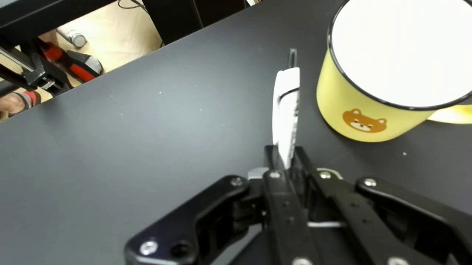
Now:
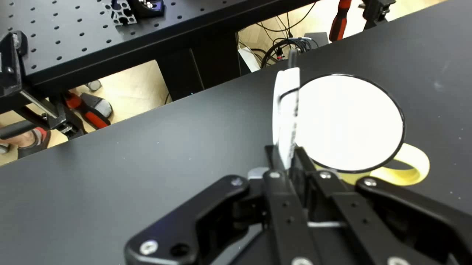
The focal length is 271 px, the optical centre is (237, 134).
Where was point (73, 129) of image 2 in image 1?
[57, 85]
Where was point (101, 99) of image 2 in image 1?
[89, 56]
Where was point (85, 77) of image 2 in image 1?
[59, 17]
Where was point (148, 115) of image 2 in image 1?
[143, 61]
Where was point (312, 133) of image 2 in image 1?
[365, 63]
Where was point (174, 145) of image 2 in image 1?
[178, 95]
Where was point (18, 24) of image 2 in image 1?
out of view
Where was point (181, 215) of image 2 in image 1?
on the gripper
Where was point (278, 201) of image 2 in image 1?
on the gripper
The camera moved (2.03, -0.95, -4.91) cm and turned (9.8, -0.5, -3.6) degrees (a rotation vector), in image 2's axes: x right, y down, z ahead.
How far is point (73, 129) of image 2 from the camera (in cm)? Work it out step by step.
Same point in image 1: (57, 85)
Lens distortion: small
With the camera's turn undone = (57, 85) rotated by (-9.8, 0.5, 3.6) degrees = (66, 121)
Shift in y = 121 - 129 = -8 px, too small to triangulate
Estimated depth ~ 37.3 cm
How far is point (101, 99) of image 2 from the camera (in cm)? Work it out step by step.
Same point in image 1: (89, 56)
Lens distortion: small
With the camera's turn undone = (89, 56) rotated by (-9.8, 0.5, 3.6) degrees = (101, 96)
Shift in y = 96 - 99 = -3 px, too small to triangulate
Estimated depth ~ 130.1 cm
